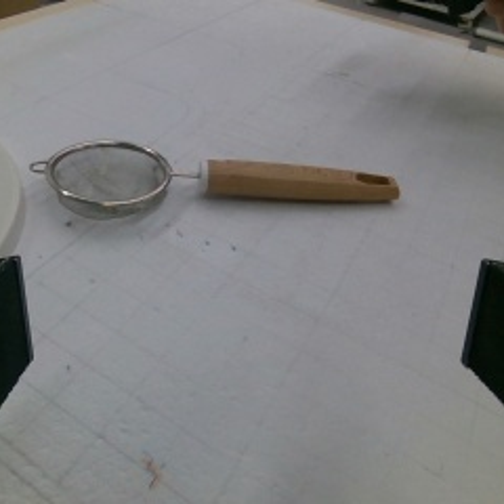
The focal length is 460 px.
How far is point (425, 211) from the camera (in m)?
0.288
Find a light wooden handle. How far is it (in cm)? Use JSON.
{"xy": [248, 179], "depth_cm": 26.6}
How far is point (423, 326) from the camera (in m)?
0.220
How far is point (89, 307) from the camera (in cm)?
20.8
